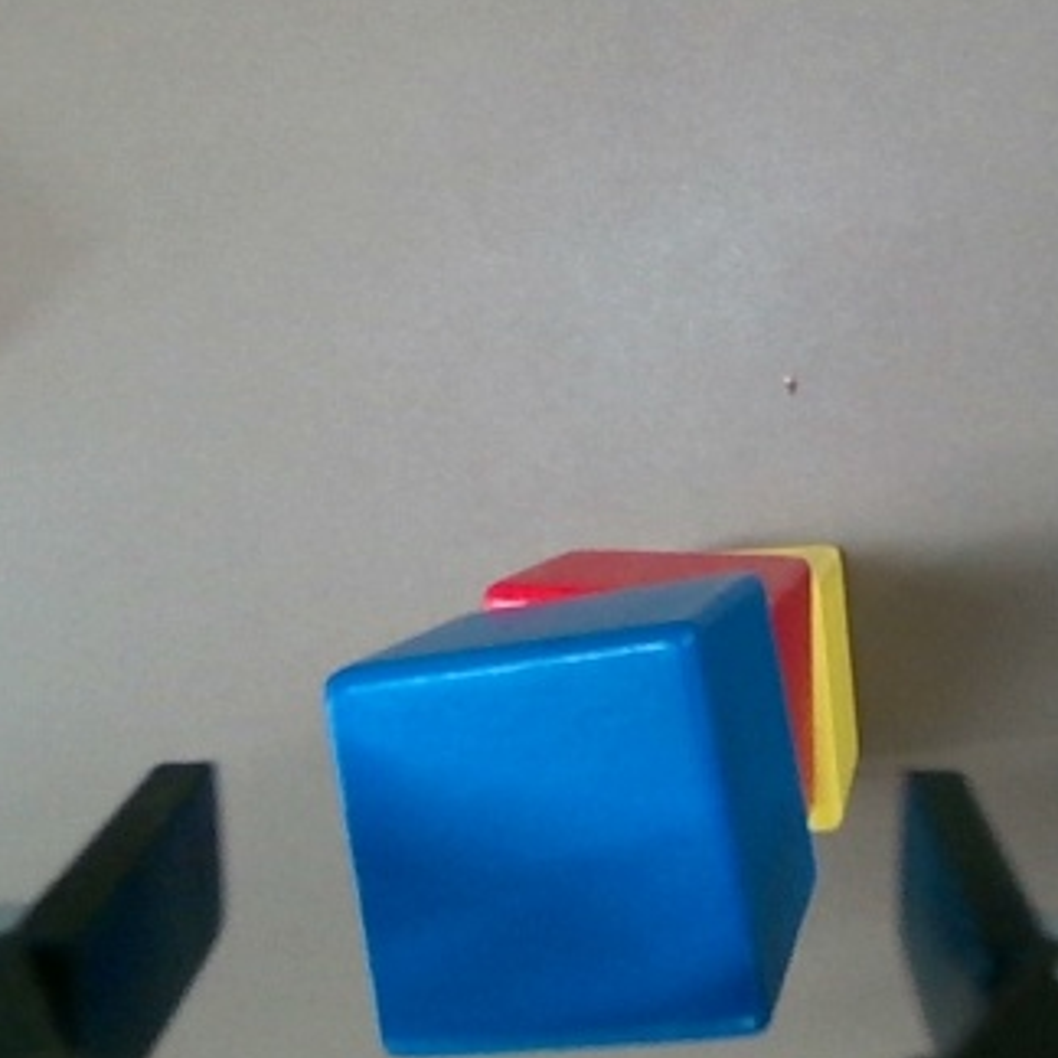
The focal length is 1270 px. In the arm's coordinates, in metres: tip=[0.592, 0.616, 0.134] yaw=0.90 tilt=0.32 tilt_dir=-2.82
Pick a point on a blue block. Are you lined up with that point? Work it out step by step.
Blue block: pixel (573, 788)
Where the gripper would land: (574, 811)
Offset right in the image ≈ 0.004 m
Offset up in the image ≈ 0.007 m
Image right, in the arm's axes = (cos(yaw), sin(yaw)) = (cos(0.90), sin(0.90)) = (0.622, 0.783)
Image up, in the arm's axes = (-sin(yaw), cos(yaw)) = (-0.783, 0.622)
Move = offset right * image right + offset up * image up = 0.004 * (0.622, 0.783) + 0.007 * (-0.783, 0.622) = (-0.003, 0.007) m
New position = tip + move = (0.592, 0.616) + (-0.003, 0.007) = (0.589, 0.623) m
Distance to move = sqrt((-0.003)^2 + 0.007^2) = 0.008 m
Lined up (within 0.02 m)? 0.008 < 0.02, so yes
